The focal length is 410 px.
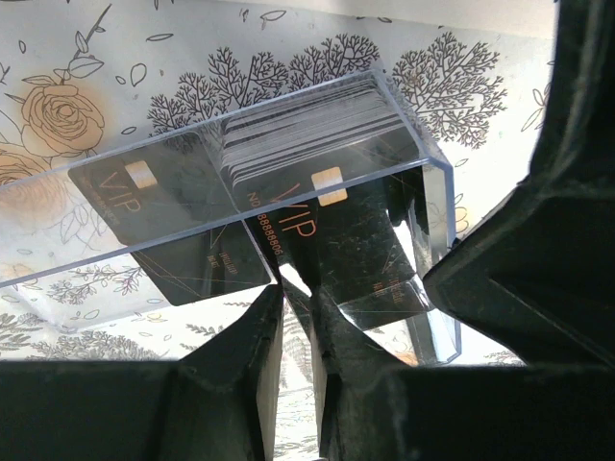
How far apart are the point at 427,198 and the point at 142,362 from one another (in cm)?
10.2

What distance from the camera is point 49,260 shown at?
187mm

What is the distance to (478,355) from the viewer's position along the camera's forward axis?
0.900 ft

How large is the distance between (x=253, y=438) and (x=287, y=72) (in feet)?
0.380

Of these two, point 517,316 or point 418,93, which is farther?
point 418,93

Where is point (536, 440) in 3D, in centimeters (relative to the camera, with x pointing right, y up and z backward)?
(1.7, -1.5, -3.0)

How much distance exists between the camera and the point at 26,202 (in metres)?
0.166

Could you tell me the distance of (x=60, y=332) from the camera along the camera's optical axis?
0.225 m

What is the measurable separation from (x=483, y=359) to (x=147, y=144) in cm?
24.8

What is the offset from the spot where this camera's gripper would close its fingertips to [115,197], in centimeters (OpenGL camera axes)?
(-7.3, 3.4, -1.5)

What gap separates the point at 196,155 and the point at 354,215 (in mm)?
61

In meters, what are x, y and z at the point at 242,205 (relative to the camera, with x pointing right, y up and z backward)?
(-0.019, 0.007, -0.122)

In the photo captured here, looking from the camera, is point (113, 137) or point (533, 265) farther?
point (113, 137)

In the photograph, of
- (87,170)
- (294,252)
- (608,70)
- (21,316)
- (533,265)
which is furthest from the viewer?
(21,316)

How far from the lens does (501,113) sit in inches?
6.21

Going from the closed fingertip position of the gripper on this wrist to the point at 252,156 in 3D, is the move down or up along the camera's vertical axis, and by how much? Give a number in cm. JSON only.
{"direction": "up", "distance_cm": 4.4}

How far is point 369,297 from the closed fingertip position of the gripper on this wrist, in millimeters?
27

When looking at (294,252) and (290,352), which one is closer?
(294,252)

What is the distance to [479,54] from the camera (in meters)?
0.142

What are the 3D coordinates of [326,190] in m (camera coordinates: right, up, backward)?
(0.005, 0.011, -0.115)

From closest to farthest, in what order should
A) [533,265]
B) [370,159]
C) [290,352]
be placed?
1. [533,265]
2. [370,159]
3. [290,352]

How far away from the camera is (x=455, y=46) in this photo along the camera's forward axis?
14.0 cm

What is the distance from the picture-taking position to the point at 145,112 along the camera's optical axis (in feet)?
0.479

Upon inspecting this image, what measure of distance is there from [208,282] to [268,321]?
10.2cm

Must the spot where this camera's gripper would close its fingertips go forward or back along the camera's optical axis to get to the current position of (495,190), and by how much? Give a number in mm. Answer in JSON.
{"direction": "forward", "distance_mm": 33}

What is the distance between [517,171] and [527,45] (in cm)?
5.4

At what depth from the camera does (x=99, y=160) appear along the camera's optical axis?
15.7 cm
